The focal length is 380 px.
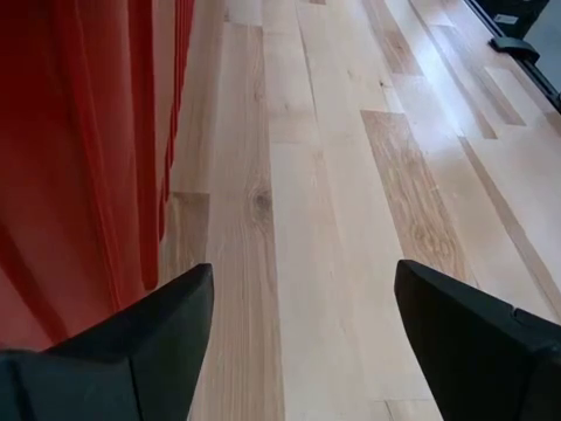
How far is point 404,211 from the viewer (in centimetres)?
28.5

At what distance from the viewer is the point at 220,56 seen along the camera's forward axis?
375 mm

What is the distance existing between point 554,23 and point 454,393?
3.413 metres

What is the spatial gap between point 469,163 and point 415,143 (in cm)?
4.9

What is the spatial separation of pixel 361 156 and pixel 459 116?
0.136m

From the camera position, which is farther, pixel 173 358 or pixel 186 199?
pixel 186 199

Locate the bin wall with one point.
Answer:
[36,152]

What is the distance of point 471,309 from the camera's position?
74 mm

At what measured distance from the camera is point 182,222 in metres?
0.244

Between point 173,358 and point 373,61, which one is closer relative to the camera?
point 173,358

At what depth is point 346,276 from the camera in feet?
0.787

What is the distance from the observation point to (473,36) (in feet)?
1.655

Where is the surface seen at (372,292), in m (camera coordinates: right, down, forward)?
(0.057, 0.051, 0.236)

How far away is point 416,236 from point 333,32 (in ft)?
0.952

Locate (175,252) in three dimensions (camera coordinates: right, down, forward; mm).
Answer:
(-64, 25, 229)

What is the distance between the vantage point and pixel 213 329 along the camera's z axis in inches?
8.02

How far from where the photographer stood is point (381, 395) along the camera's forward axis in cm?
19.7
